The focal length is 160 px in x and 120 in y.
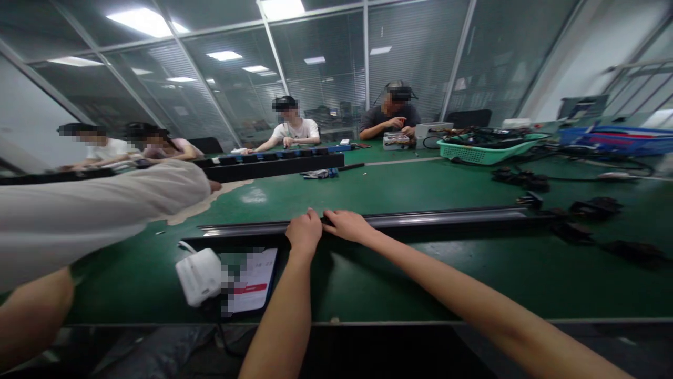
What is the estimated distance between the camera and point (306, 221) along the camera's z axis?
345 millimetres

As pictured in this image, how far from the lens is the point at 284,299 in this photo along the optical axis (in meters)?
0.25

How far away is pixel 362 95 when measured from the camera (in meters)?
4.51

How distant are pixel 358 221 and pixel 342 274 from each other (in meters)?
0.15

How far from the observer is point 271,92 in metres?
5.74

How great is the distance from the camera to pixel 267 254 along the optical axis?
37.4 centimetres

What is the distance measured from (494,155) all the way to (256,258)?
1.01 meters

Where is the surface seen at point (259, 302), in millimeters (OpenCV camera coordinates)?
(-134, 242, 277)

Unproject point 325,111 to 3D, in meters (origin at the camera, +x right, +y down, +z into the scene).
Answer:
(-0.316, -2.522, 3.745)

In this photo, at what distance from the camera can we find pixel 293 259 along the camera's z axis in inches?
11.30

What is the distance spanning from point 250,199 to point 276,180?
215 millimetres

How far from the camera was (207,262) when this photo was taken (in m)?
0.35

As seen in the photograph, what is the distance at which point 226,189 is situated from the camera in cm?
78.0

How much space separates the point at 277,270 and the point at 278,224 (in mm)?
171

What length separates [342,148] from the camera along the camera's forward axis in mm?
1213

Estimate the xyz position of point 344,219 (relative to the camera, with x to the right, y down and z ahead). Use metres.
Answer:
(0.012, 0.069, 0.344)

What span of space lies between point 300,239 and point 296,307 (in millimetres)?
129
